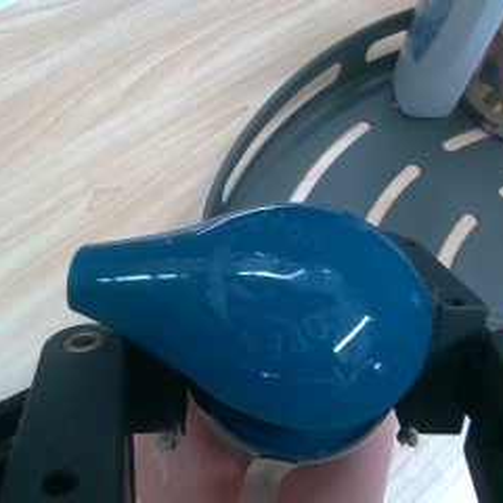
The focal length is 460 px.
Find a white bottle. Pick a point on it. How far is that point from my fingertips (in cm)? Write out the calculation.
Where the fingertips would meet: at (277, 281), depth ≈ 11.4 cm
White bottle: at (453, 30), depth ≈ 21.3 cm
Ahead = object depth - fingertip depth = 21.3 - 11.4 = 9.9 cm
Right of the fingertips ≈ 9.2 cm
Down from the fingertips ≈ -11.2 cm
Distance = √(ahead² + right² + down²) = √(9.9² + 9.2² + (-11.2)²) = 17.6 cm
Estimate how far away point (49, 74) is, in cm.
29.5
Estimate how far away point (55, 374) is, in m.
0.066
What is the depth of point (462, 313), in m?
0.075
